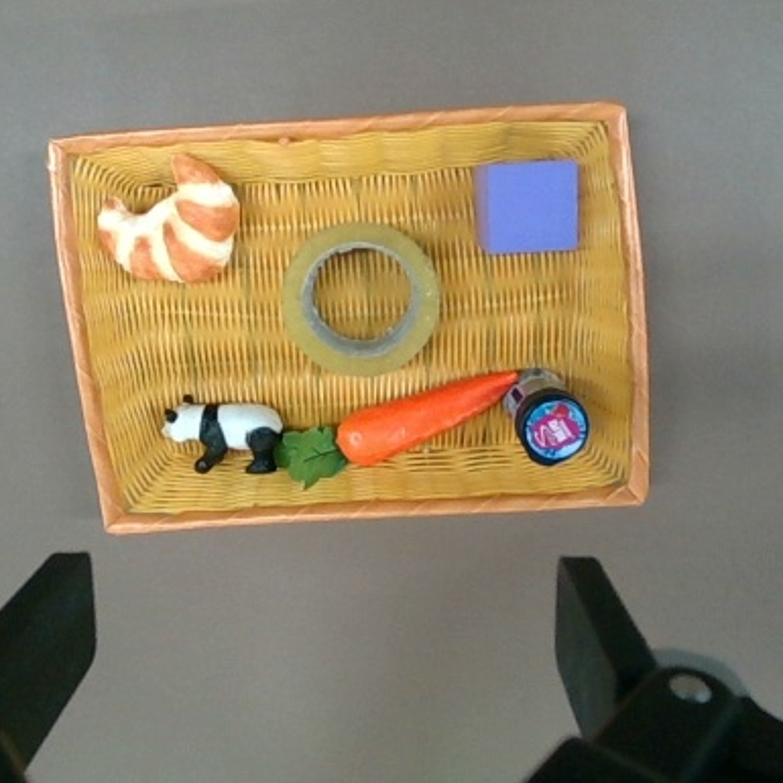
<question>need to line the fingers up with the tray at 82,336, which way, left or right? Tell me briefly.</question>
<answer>Measured against the claw, the tray at 82,336 lies left.</answer>
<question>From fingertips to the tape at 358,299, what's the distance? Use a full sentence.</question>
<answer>The gap from the gripper tips to the tape at 358,299 is around 0.447 m.</answer>
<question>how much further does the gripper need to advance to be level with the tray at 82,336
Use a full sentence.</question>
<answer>In the gripper's forward direction, the gap from the tips to the tray at 82,336 measures 0.390 m.</answer>
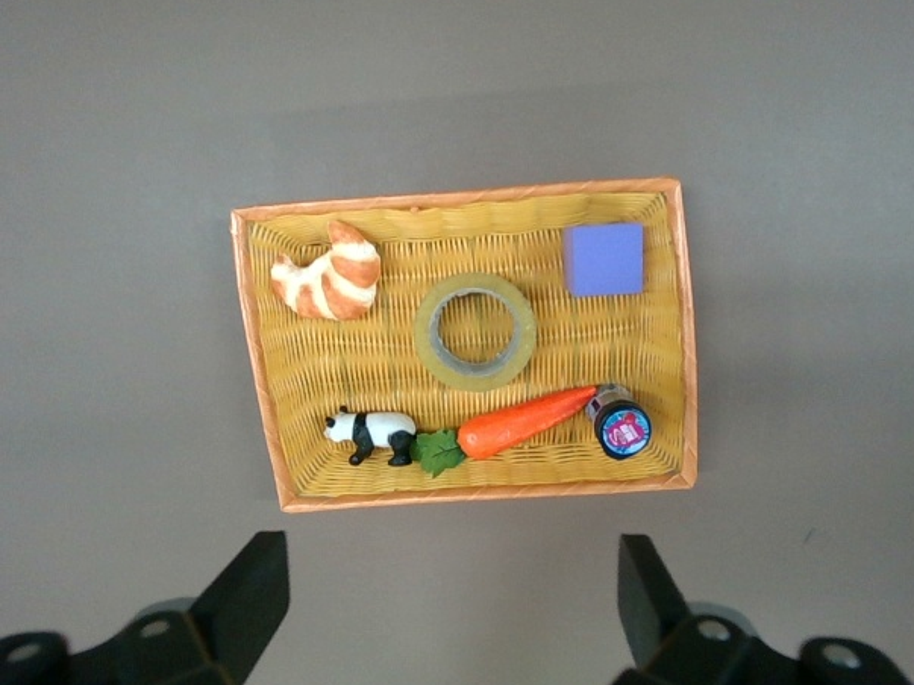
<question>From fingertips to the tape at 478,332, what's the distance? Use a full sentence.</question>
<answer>The gap from the gripper tips to the tape at 478,332 is around 0.428 m.</answer>
